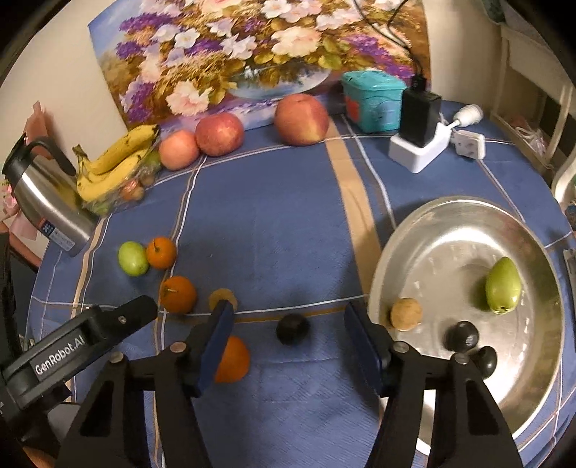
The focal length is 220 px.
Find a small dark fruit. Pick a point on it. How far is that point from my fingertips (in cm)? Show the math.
Where the fingertips would meet: at (288, 307), depth ~ 12.9 cm
Small dark fruit: at (292, 328), depth ~ 15.1 cm
Ahead = object depth - fingertip depth = 15.1 - 12.9 = 2.2 cm
Right of the fingertips ~ 0.3 cm
Down from the fingertips ~ 2.2 cm
Total distance = sqrt(ahead**2 + right**2 + down**2) = sqrt(2.2**2 + 0.3**2 + 2.2**2) = 3.1 cm
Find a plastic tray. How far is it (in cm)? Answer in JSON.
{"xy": [114, 201], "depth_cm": 30.5}
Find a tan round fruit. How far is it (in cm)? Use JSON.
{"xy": [406, 313], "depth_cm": 13.6}
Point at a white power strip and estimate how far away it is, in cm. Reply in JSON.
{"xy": [414, 154], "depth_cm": 21.5}
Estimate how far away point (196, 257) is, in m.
0.23
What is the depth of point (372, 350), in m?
0.07
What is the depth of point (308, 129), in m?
0.26
